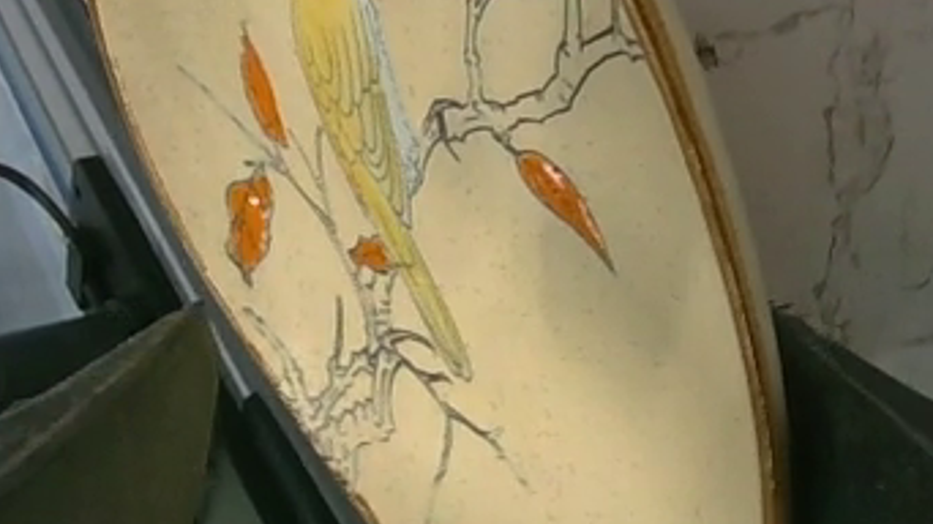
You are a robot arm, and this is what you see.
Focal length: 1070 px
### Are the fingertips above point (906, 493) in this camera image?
Yes.

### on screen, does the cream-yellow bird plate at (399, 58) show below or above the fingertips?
The cream-yellow bird plate at (399, 58) appears above the fingertips in the camera image.

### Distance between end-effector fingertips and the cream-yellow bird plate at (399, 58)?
The gap is 1.8in.

